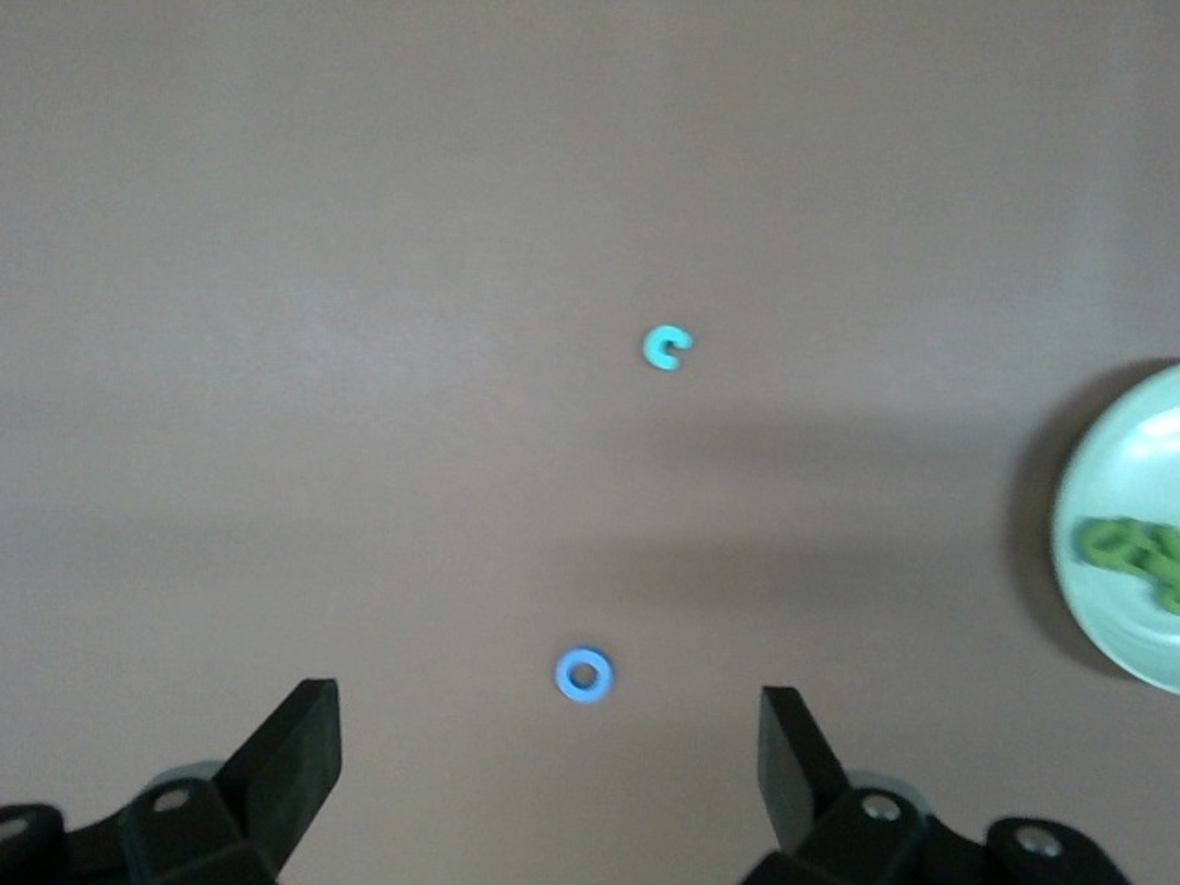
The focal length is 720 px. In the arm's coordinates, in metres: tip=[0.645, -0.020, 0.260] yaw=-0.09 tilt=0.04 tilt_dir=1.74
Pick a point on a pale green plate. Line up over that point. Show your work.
Pale green plate: at (1125, 469)
Going straight down, the gripper lands at: (583, 531)
Offset right in the image ≈ 0.321 m
Offset up in the image ≈ 0.032 m
Image right, in the arm's axes = (cos(yaw), sin(yaw)) = (cos(-0.09), sin(-0.09)) = (0.996, -0.090)
Image up, in the arm's axes = (-sin(yaw), cos(yaw)) = (0.090, 0.996)
Move = offset right * image right + offset up * image up = 0.321 * (0.996, -0.090) + 0.032 * (0.090, 0.996) = (0.323, 0.003) m
Goal = tip + move = (0.645, -0.020) + (0.323, 0.003) = (0.968, -0.017) m
Length of the move = sqrt(0.323^2 + 0.003^2) = 0.323 m
Lined up already (within 0.02 m)? 0.323 >= 0.02, so no
